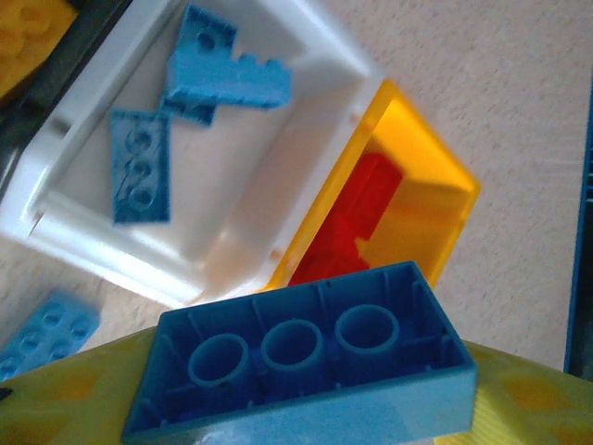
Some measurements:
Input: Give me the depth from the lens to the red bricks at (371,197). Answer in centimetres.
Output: 28.2 cm or so.
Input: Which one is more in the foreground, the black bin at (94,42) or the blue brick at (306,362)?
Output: the blue brick
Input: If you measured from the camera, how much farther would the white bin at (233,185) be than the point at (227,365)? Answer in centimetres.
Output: Close to 16.8 cm.
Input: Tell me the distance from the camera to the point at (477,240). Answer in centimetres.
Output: Depth: 39.9 cm.
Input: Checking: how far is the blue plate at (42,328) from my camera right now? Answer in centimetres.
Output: About 19.5 cm.
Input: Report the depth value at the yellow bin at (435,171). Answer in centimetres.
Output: The yellow bin at (435,171) sits about 26.3 cm away.
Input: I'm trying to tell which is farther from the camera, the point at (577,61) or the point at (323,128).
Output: The point at (577,61) is farther.
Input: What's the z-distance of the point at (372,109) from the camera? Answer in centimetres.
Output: The point at (372,109) sits about 20.8 cm away.
